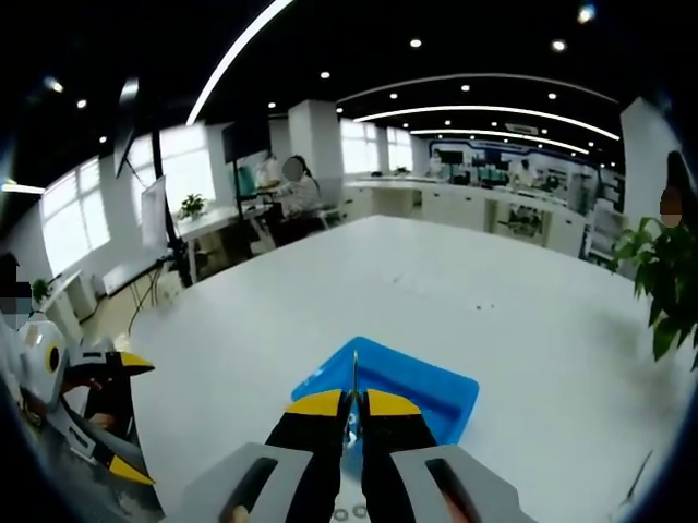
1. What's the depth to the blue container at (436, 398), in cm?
Somewhere near 23.6 centimeters.
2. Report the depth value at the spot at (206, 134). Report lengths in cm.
It's 309.2 centimeters away.
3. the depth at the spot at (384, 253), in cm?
Roughly 67.8 centimeters.
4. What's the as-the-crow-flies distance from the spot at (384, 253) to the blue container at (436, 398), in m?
0.493 meters
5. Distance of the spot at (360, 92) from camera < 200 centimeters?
No
